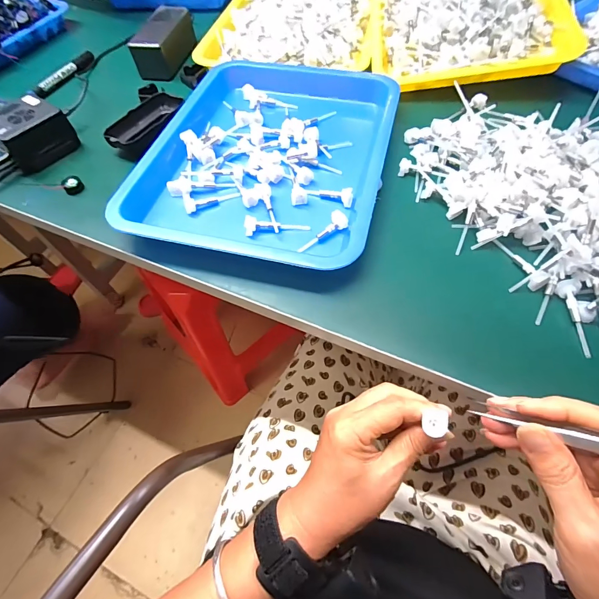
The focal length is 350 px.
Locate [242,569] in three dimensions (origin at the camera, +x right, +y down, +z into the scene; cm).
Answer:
(-4.0, 19.0, 25.0)

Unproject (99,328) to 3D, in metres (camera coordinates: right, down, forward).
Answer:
(-0.669, 0.098, 1.183)

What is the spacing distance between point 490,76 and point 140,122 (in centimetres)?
46.8

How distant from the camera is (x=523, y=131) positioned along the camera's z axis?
0.393 metres

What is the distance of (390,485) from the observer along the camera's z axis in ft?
0.806

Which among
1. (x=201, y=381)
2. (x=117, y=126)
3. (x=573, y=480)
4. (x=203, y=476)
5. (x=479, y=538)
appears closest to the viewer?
(x=573, y=480)

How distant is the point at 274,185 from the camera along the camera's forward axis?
1.317ft

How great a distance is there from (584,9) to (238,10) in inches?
21.72

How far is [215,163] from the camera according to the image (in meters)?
0.418

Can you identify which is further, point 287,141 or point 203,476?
point 203,476

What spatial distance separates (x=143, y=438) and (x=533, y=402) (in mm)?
1069

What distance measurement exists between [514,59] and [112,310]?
1.219 meters

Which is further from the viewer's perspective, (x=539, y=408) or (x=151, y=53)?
(x=151, y=53)

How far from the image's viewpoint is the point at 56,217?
1.312ft

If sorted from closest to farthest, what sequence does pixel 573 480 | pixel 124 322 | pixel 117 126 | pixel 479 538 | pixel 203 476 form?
pixel 573 480 → pixel 479 538 → pixel 117 126 → pixel 203 476 → pixel 124 322

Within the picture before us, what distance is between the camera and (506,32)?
1.515 feet

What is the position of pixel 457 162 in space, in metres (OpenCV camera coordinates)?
(0.182, -0.157, 0.399)

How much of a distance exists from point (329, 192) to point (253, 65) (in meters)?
0.266

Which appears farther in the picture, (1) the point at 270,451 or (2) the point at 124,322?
(2) the point at 124,322

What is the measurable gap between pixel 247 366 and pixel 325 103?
2.185 feet

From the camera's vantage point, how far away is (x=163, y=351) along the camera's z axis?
1.153m

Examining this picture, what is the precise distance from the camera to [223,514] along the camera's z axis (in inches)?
17.61
